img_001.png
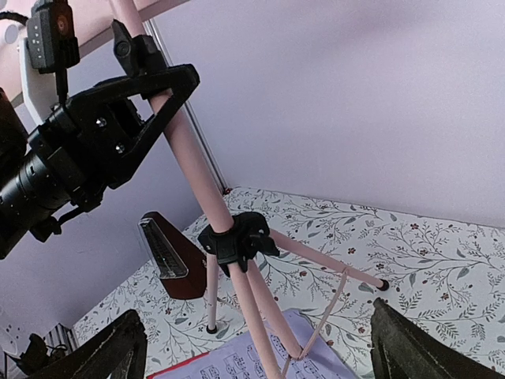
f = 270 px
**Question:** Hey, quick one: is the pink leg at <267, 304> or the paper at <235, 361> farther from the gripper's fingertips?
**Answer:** paper

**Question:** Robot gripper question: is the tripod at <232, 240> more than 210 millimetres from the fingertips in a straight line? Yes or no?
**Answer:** no

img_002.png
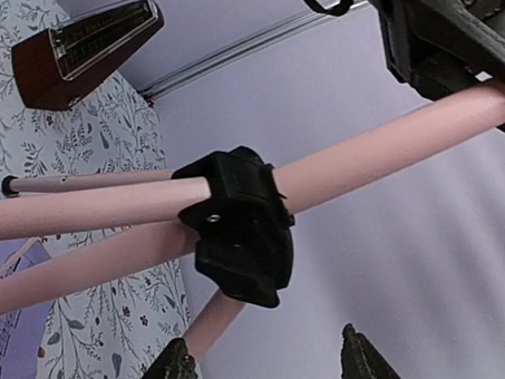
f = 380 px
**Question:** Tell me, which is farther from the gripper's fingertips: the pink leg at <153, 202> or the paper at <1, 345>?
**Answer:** paper

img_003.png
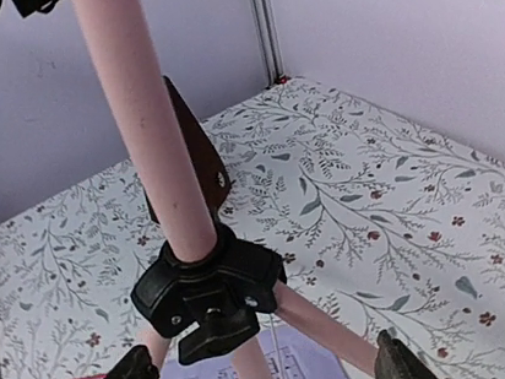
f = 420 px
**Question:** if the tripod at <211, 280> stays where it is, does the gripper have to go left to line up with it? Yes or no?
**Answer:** yes

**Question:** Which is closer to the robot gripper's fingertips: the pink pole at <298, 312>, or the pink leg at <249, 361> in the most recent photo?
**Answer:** pink pole

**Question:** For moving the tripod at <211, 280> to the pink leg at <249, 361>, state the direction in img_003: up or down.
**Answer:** down

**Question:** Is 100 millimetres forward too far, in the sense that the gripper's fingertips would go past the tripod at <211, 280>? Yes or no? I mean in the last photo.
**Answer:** yes

